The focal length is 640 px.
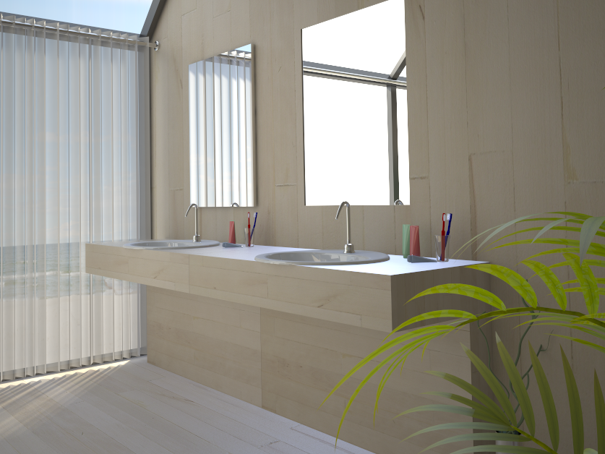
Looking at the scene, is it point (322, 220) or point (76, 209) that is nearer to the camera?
point (322, 220)

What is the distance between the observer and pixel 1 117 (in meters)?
3.53

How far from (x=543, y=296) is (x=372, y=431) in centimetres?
90

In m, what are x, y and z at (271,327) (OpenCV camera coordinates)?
(-0.15, 0.48, 3.12)

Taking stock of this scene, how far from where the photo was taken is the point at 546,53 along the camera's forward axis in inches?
83.6

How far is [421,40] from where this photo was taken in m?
2.51

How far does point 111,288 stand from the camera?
4.00 meters

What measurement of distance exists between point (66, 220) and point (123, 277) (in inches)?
26.4

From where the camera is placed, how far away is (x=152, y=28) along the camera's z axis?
4165 millimetres

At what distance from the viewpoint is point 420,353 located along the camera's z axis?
243 centimetres

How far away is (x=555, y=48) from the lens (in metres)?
2.10

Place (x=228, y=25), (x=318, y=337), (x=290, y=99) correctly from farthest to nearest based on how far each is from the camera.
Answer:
1. (x=228, y=25)
2. (x=290, y=99)
3. (x=318, y=337)

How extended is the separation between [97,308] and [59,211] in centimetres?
66

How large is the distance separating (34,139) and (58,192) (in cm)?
34

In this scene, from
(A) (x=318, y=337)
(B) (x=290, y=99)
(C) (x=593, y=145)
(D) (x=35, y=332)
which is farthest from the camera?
(D) (x=35, y=332)

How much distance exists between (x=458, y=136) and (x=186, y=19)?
2181 mm

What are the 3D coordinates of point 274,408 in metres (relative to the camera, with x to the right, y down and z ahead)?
(-0.14, 0.86, 3.13)

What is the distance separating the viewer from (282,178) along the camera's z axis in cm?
322

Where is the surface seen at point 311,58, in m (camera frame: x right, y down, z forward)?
(0.04, -0.81, 3.02)

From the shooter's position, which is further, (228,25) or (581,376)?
(228,25)

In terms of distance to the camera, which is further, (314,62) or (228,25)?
(228,25)

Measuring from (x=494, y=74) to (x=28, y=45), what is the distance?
2.73 metres

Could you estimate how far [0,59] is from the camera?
351 cm
